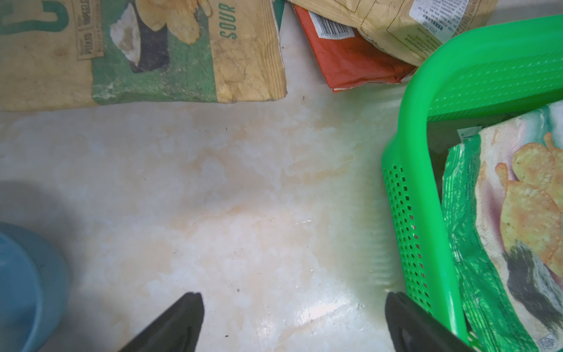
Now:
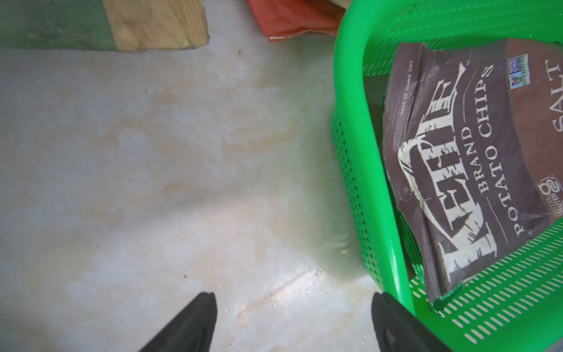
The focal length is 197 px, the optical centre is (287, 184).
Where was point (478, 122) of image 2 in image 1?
moved
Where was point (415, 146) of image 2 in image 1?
moved
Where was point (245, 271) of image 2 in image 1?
[290, 294]
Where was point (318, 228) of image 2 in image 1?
[363, 262]
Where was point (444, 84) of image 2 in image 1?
moved
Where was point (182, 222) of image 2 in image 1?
[241, 240]
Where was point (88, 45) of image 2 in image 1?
[199, 99]
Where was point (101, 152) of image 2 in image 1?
[187, 175]
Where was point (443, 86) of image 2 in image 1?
moved
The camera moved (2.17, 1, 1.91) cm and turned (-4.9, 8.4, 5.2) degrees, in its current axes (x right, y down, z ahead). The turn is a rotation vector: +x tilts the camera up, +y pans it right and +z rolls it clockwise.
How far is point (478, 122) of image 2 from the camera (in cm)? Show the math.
Same point in image 1: it moved, so can't triangulate
Estimated depth ≈ 16.6 cm
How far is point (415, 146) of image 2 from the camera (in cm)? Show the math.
Same point in image 1: it moved, so can't triangulate
Estimated depth ≈ 15.0 cm
